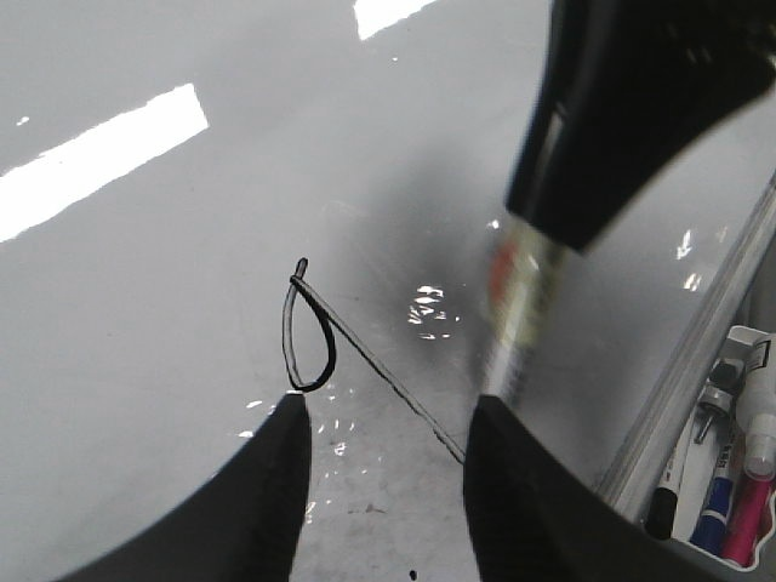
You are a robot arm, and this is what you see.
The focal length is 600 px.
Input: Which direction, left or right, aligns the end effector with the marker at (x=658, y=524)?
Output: right
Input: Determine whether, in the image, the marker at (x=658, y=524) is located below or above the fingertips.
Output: below
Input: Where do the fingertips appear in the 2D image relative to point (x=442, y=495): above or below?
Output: above
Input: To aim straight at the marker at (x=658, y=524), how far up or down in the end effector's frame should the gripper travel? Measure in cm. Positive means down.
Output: +20.8
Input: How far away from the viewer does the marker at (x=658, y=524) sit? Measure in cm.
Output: 37.3
